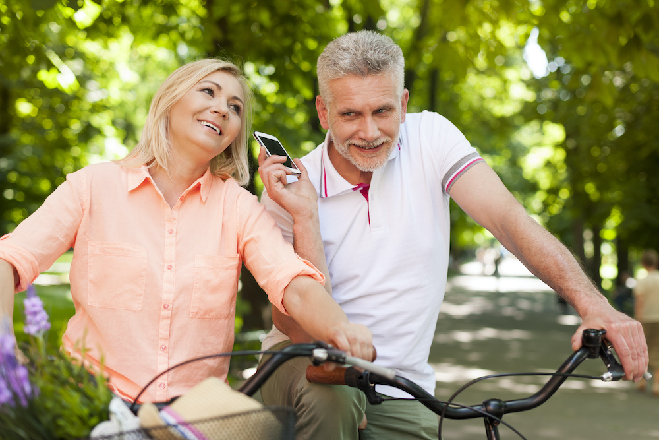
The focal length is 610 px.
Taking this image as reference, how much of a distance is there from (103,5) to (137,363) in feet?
14.3

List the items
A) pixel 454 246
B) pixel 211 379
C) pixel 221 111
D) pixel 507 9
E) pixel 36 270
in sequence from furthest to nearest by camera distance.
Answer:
pixel 454 246 > pixel 507 9 > pixel 221 111 > pixel 36 270 > pixel 211 379

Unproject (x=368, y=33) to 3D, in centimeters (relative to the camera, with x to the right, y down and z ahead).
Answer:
(16, -78, 257)

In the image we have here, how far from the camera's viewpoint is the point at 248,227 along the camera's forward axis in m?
2.29

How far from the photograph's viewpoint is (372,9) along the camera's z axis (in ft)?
16.3

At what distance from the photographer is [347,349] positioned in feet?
5.60

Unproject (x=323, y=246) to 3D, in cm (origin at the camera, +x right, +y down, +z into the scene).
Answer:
(-3, 11, 249)

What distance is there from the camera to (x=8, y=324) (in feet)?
4.55

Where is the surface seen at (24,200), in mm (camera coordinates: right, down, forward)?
(-4973, -311, 9922)

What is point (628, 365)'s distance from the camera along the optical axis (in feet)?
5.85

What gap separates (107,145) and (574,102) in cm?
1005

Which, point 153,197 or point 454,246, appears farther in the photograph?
point 454,246

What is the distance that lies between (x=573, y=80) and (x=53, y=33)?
714 centimetres

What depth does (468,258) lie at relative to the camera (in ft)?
230

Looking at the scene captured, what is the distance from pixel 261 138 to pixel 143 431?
1.65 metres

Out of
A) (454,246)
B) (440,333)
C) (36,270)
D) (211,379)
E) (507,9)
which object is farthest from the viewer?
(454,246)

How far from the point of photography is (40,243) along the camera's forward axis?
2043 mm

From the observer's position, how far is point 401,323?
8.12 ft

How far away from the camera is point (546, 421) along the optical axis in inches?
264

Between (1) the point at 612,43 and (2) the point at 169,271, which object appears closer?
(2) the point at 169,271

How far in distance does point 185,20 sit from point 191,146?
5326mm

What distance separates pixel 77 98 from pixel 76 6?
6956 mm

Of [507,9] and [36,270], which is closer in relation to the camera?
[36,270]
